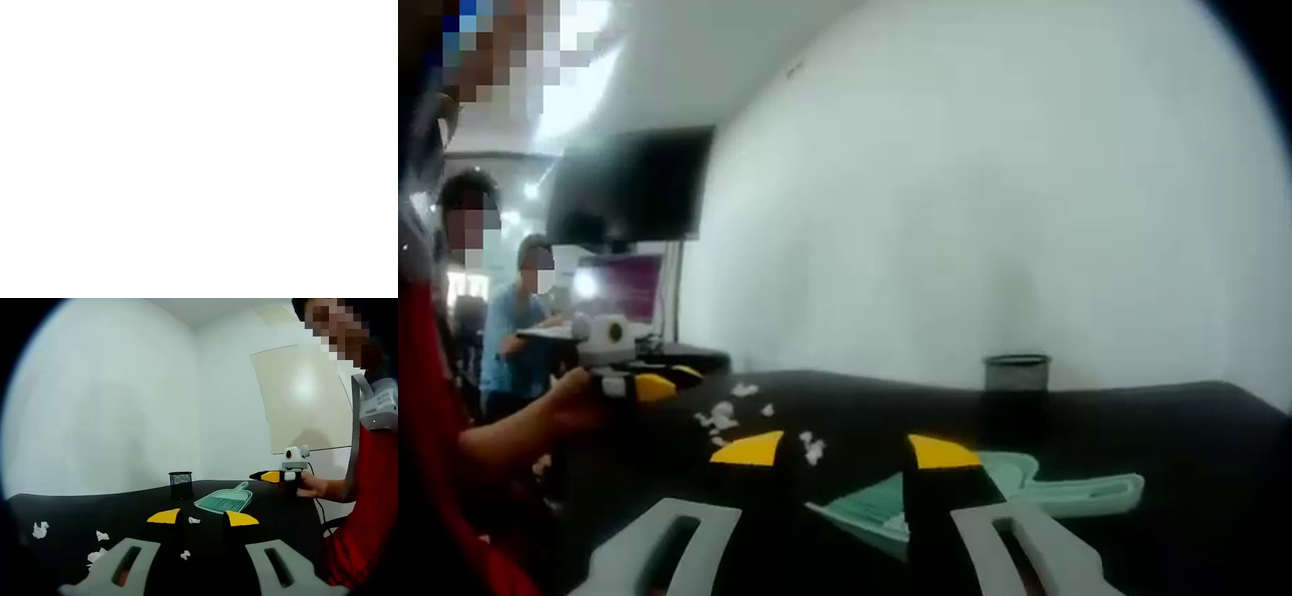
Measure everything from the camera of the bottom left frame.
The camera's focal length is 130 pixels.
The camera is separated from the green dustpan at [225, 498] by 362mm.
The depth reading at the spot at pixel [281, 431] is 649mm.
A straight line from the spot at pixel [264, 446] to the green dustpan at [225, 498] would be 484mm long.
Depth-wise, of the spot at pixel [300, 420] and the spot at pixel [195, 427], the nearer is the spot at pixel [300, 420].
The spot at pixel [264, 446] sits 715mm from the camera.
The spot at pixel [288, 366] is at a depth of 585mm.
